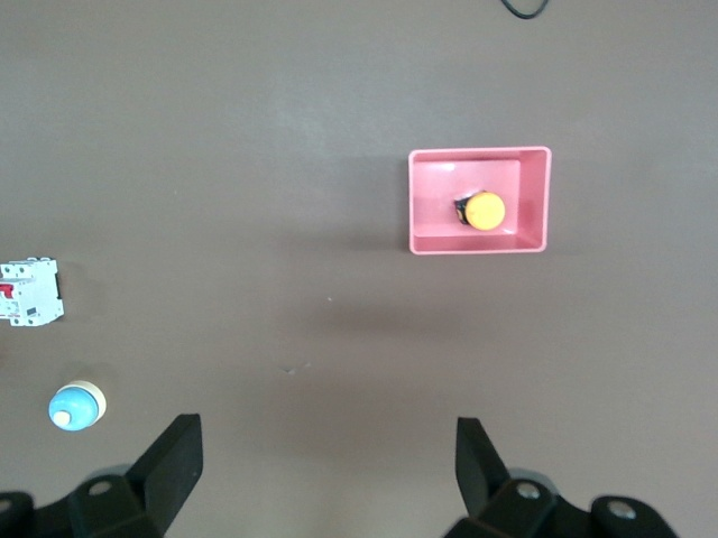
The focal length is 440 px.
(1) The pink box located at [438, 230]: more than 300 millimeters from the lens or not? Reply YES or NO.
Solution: YES
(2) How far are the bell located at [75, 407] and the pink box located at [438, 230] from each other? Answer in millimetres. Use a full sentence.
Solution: distance from the bell located at [75, 407] to the pink box located at [438, 230] is roughly 515 millimeters
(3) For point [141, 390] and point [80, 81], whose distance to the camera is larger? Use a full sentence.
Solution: Comparing how far point [141, 390] and point [80, 81] are from the camera, the farther is point [141, 390].
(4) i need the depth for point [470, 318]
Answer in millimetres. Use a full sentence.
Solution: The estimated depth of point [470, 318] from the camera is 550 millimeters.
